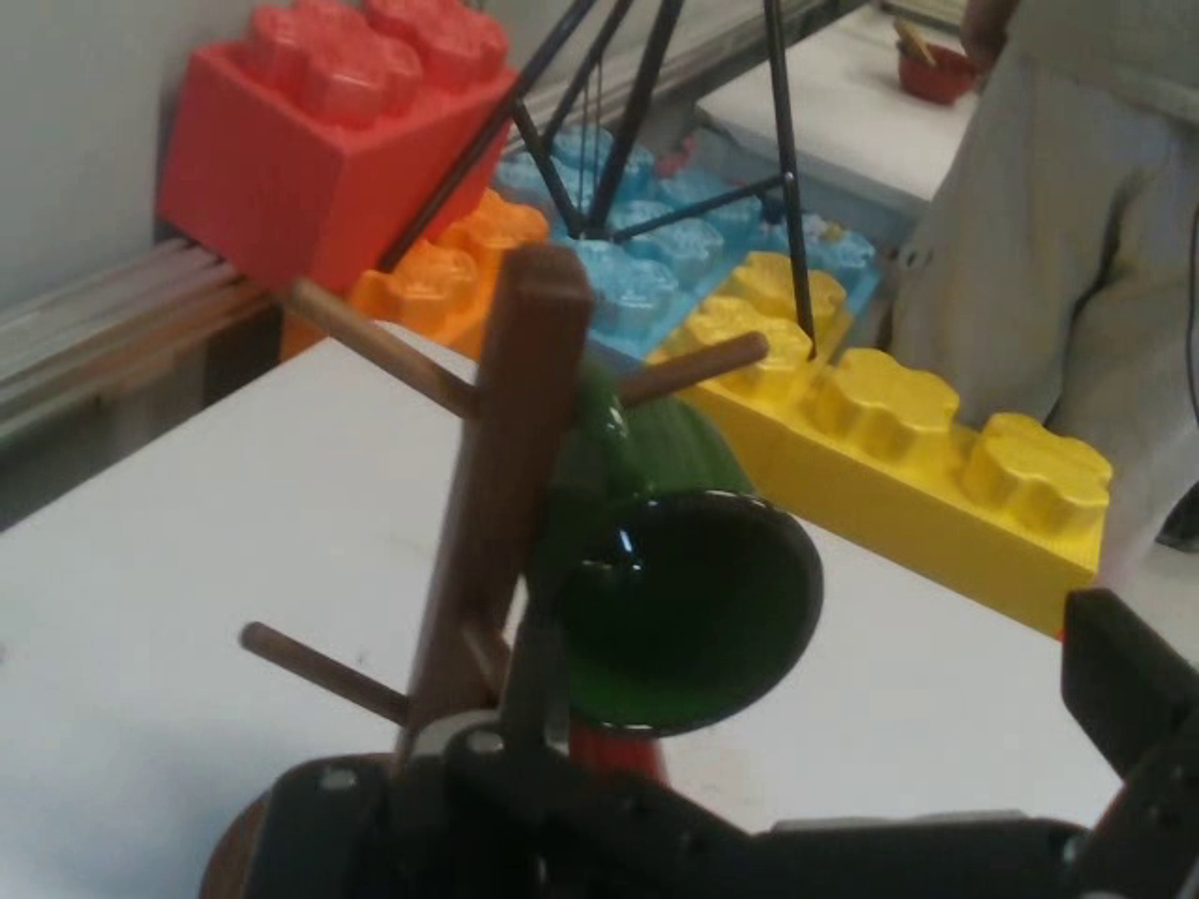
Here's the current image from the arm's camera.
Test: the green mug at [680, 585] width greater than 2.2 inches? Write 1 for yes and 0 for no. 1
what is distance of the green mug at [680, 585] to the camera About 0.385 metres
